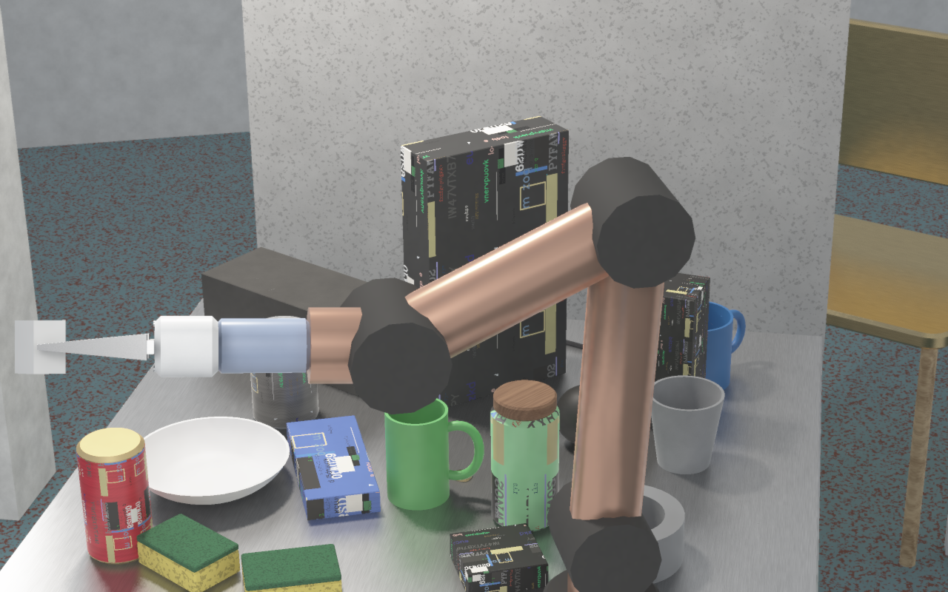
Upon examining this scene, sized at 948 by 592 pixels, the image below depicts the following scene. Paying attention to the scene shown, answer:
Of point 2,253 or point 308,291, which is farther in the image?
point 2,253

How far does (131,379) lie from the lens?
13.049ft

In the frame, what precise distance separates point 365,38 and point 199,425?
706mm

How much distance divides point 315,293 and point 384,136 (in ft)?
1.428

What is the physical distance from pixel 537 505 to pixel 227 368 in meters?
0.458

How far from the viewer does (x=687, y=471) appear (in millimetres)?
1968

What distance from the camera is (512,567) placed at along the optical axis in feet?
5.774

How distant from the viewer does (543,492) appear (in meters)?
1.847

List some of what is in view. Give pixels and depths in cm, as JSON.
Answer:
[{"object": "sponge", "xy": [292, 570], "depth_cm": 176.4}, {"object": "cup", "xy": [686, 422], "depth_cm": 193.2}]

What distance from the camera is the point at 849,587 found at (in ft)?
10.594

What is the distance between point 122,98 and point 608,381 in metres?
3.935

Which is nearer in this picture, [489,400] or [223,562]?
[223,562]

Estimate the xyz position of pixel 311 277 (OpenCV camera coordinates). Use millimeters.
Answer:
(-196, -23, 2229)

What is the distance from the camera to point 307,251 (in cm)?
265.3

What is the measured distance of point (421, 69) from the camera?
2.507 m

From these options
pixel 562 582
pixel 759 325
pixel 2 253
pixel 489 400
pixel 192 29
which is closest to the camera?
pixel 562 582

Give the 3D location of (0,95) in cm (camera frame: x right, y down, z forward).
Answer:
(-83.2, -35.2, 324.6)

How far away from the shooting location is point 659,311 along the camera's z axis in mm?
1575
